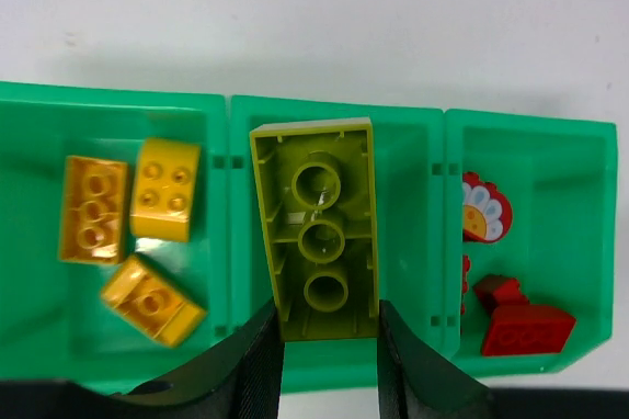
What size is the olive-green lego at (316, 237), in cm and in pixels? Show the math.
Real size: about 6.5 cm
Edges: (311, 121), (321, 338)
Size in pixels = sqrt((321 - 311)^2 + (338 - 121)^2) = 217 px
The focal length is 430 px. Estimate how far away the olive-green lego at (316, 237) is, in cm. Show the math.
Depth = focal length * real size / size in pixels = 430 * 6.5 / 217 = 12.9 cm
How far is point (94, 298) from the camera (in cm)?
27.8
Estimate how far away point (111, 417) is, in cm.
4.4
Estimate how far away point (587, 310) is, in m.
0.281
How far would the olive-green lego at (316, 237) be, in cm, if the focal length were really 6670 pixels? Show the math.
Depth = focal length * real size / size in pixels = 6670 * 6.5 / 217 = 199.8 cm
